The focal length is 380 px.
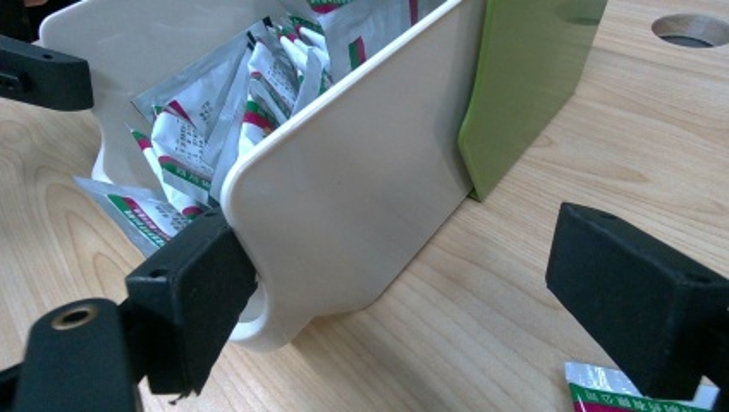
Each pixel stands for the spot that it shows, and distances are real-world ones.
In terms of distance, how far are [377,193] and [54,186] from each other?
0.870ft

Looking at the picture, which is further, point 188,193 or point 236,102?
point 236,102

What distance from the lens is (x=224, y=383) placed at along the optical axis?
0.519ft

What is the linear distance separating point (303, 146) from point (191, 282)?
0.105ft

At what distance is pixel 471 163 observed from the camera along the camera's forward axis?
156mm

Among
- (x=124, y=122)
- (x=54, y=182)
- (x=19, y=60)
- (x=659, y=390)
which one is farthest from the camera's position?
(x=54, y=182)

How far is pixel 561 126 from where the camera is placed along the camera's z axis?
0.229 metres

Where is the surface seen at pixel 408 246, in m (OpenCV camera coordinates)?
(0.020, 0.018, 0.167)

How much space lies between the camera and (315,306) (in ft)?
0.386

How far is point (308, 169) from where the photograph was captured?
0.078m

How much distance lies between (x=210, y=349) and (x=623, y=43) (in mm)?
335

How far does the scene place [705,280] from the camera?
0.061 m

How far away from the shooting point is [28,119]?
31.9 cm

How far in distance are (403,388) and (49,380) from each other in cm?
12.6

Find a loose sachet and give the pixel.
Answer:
[637, 395]

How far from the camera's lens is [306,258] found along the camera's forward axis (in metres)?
0.094

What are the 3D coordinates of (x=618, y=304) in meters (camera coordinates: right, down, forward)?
(0.051, 0.020, 0.074)

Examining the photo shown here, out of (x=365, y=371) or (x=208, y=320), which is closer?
(x=208, y=320)
